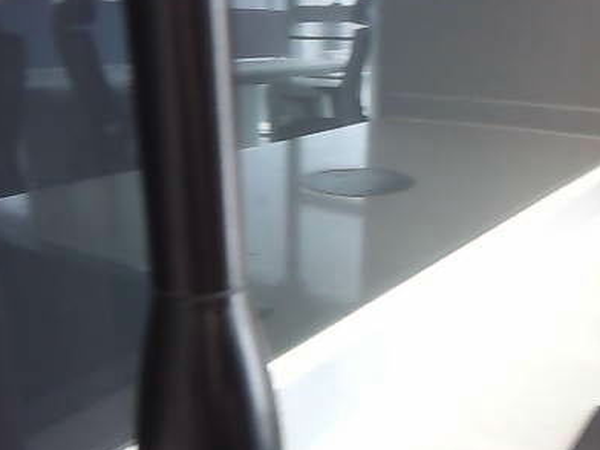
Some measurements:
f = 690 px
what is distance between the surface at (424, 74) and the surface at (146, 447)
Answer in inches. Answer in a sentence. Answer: The surface at (424, 74) and the surface at (146, 447) are 12.7 inches apart.
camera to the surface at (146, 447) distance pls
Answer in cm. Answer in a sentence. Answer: Looking through the camera, the surface at (146, 447) is about 18.3 centimetres away.
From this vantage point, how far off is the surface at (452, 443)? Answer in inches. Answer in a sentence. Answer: Relative to the camera, the surface at (452, 443) sits at a depth of 13.9 inches.
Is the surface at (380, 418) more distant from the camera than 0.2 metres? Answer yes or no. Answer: yes
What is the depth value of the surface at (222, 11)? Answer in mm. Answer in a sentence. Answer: Looking through the camera, the surface at (222, 11) is about 159 millimetres away.
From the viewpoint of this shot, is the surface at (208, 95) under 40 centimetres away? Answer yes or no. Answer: yes
